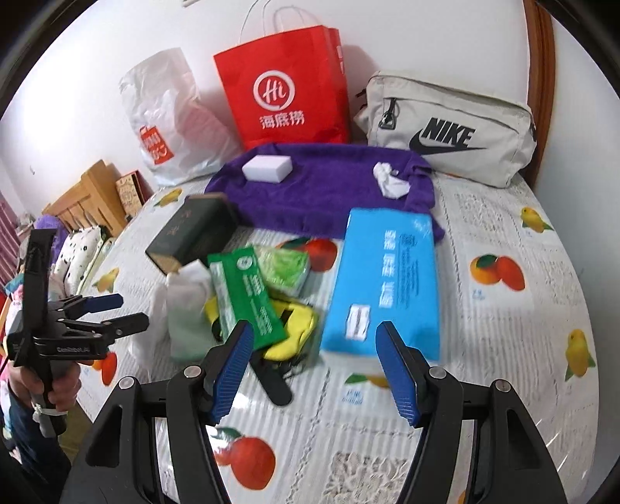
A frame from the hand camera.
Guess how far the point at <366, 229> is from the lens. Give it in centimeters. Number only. 22.3
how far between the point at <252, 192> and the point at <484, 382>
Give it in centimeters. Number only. 43.3
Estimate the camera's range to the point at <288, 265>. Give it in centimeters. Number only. 25.2
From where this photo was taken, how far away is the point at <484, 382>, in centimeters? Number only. 15.8
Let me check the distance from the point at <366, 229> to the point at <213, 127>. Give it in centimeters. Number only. 43.5
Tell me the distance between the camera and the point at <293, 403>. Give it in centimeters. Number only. 18.3
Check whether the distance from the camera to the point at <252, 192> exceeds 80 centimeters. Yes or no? No.
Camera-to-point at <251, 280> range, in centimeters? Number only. 23.7
